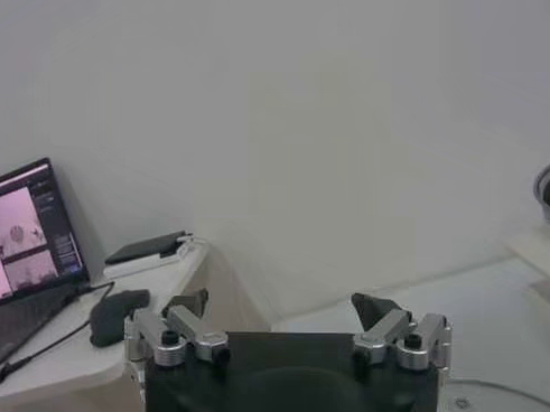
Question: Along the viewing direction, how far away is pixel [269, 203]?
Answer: about 67.4 centimeters

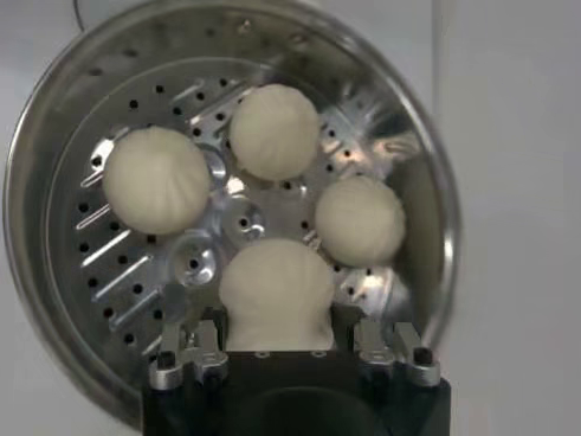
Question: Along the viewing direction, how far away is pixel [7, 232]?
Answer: about 18.6 centimeters

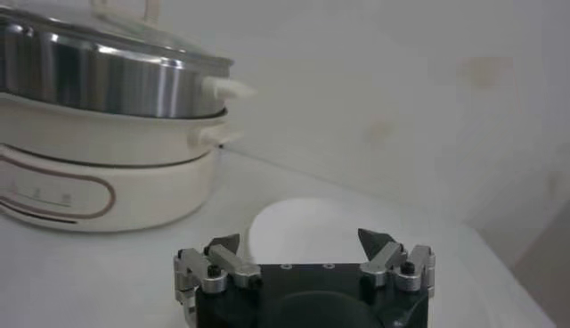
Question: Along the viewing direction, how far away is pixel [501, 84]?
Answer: about 57.6 centimeters

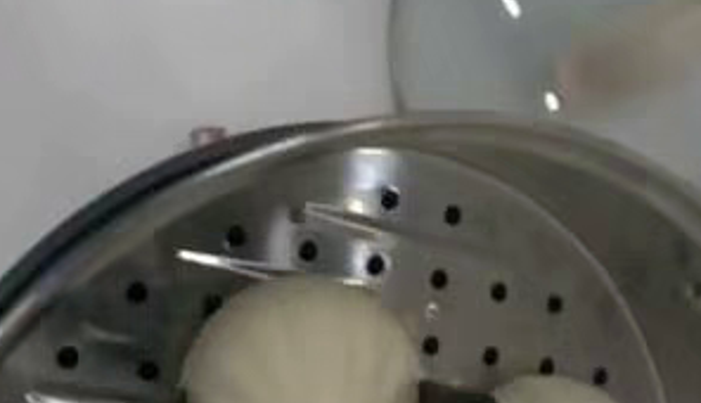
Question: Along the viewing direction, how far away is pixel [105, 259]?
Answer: about 16.6 centimeters

